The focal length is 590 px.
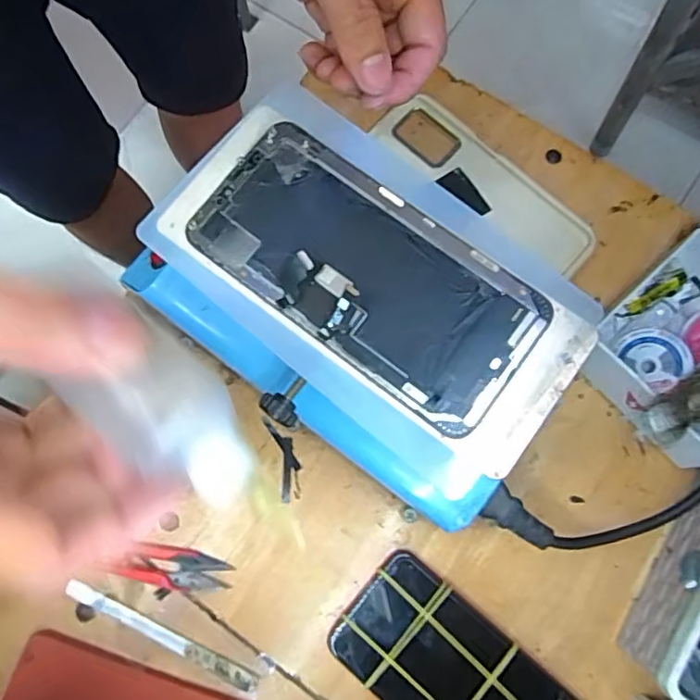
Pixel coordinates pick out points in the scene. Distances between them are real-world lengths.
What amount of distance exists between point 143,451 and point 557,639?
285 millimetres

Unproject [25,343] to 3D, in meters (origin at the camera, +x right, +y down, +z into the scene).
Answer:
(-0.084, -0.002, 0.152)

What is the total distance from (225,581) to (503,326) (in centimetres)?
23.5

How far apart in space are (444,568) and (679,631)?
0.12 m

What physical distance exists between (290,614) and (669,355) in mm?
277

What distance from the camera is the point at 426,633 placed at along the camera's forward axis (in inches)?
13.37

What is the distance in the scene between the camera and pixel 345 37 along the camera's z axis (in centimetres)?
26.2

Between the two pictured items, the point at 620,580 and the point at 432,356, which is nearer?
the point at 432,356

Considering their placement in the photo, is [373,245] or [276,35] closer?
[373,245]

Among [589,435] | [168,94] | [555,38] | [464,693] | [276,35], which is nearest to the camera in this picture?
[464,693]

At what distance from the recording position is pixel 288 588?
35.9cm

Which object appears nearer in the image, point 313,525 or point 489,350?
point 489,350

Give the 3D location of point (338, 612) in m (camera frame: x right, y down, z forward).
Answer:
(-0.007, 0.157, 0.353)

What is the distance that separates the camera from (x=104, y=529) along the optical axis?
165 mm

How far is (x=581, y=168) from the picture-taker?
1.372 ft

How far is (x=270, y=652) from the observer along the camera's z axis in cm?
35.0

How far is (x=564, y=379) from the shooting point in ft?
0.82

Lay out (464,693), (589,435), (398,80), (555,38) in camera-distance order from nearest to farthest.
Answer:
(398,80) → (464,693) → (589,435) → (555,38)

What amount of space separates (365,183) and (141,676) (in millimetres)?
308

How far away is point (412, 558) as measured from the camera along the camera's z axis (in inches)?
13.99

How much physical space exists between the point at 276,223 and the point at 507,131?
0.776 ft

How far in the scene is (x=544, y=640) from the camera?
1.136ft

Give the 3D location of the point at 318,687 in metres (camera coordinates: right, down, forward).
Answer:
(-0.019, 0.197, 0.343)
